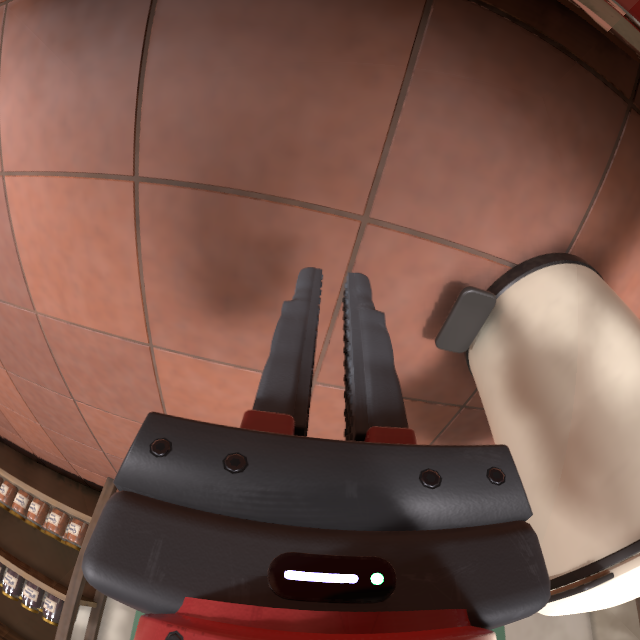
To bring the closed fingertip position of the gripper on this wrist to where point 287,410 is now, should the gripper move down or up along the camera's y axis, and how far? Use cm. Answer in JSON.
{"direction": "down", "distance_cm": 4.1}

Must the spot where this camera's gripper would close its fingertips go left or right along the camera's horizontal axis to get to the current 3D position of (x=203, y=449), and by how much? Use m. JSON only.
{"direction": "left", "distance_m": 0.029}

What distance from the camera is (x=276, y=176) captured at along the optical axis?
1.059 feet

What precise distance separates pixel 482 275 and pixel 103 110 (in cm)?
50.4

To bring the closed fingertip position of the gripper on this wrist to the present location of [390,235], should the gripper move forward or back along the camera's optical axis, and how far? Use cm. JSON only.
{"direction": "forward", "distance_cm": 19.0}

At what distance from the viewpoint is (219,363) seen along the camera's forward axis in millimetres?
505

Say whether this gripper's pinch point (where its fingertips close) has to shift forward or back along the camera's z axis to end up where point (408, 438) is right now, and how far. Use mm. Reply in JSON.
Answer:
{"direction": "back", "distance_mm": 92}

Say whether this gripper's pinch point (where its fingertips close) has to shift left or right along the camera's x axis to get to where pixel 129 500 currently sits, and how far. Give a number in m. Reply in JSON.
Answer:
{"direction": "left", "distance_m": 0.039}

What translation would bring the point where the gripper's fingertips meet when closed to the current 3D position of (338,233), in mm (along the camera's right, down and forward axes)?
(14, -79, 193)

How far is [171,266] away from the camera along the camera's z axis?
397 mm

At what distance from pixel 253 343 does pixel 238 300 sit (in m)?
0.076

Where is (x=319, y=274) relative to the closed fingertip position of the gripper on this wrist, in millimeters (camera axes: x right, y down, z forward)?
(-7, -4, -11)

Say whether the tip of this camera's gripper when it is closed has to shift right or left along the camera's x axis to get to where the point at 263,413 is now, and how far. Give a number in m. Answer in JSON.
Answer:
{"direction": "left", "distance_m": 0.020}

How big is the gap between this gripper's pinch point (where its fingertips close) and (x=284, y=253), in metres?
0.226

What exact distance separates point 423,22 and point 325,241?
10.46 inches

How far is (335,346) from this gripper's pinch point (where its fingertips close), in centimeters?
30.3

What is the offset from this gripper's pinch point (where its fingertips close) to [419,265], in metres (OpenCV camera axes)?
(0.112, -0.047, 0.211)

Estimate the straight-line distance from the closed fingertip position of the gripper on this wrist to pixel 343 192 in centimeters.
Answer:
20.2

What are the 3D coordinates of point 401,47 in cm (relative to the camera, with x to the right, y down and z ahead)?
(7.7, -25.9, 23.0)

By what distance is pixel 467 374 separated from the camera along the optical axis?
488mm
